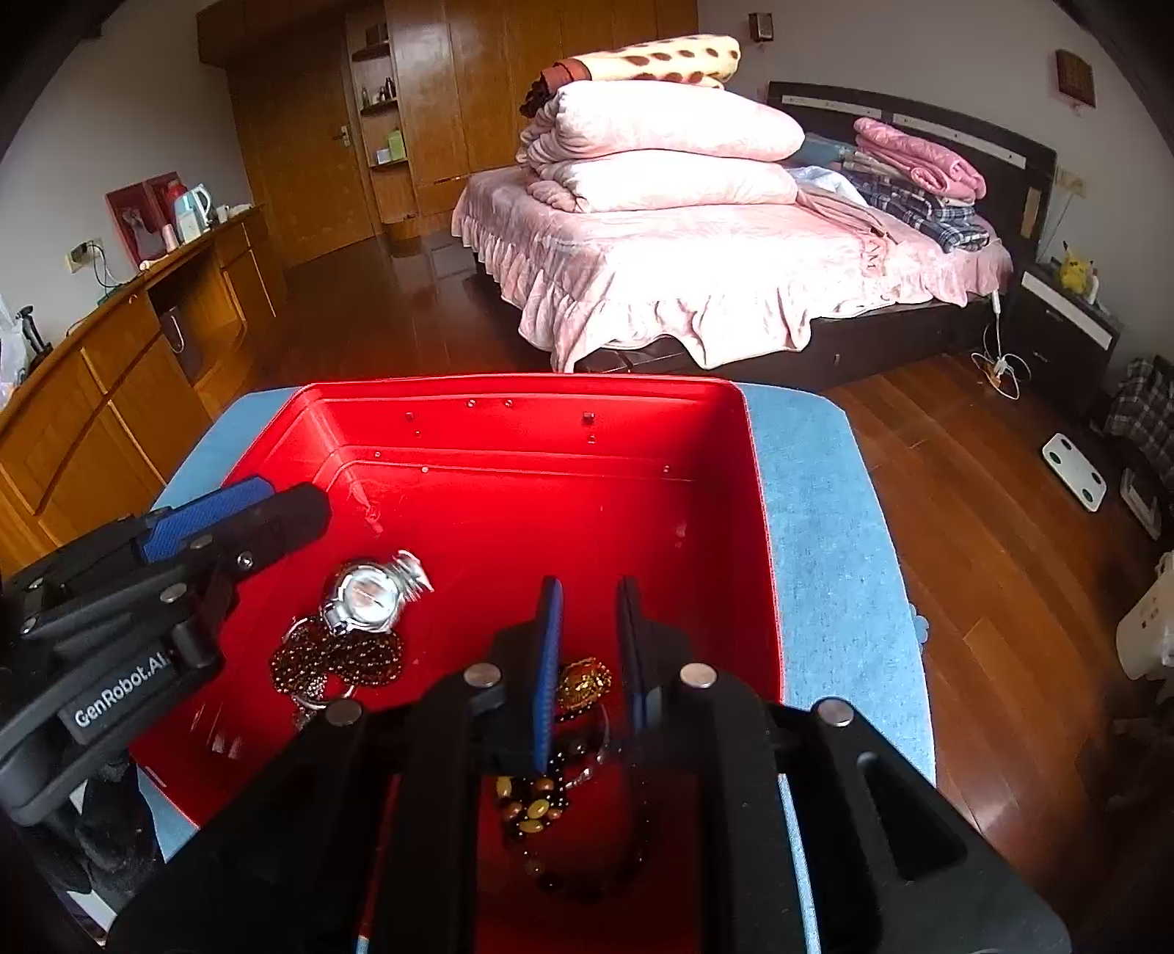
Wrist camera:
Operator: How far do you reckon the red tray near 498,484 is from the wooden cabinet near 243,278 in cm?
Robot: 203.6
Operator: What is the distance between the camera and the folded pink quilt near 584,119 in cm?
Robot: 68.4
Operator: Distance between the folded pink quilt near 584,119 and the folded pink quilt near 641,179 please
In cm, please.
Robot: 18.9
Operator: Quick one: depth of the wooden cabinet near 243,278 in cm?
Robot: 137.7
